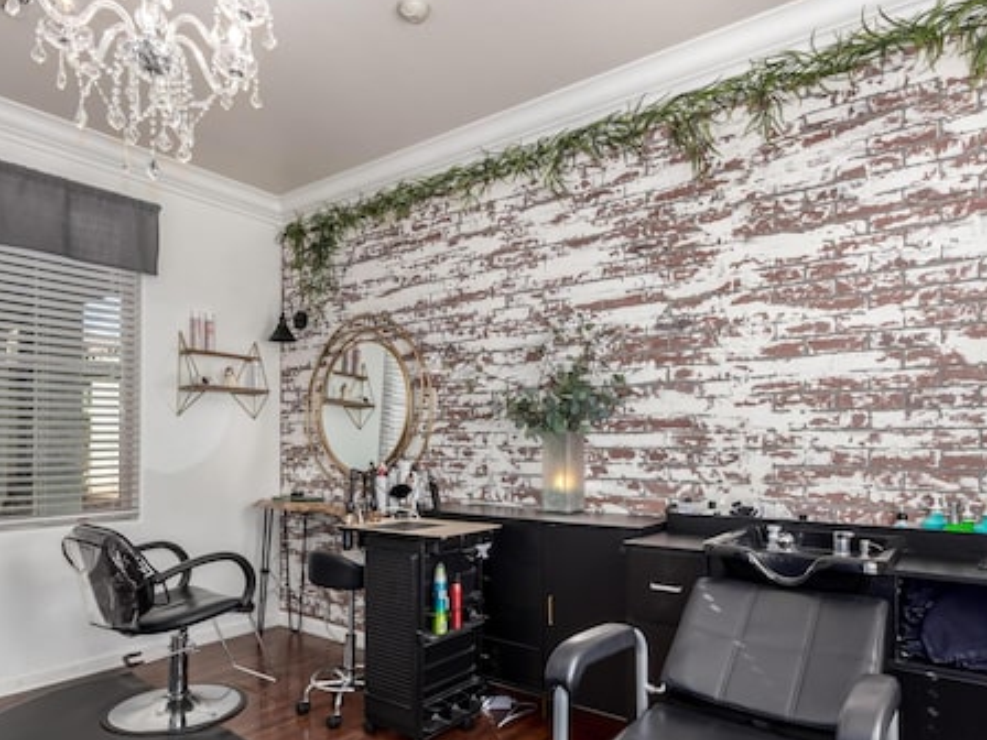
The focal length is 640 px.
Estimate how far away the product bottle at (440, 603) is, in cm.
290.6
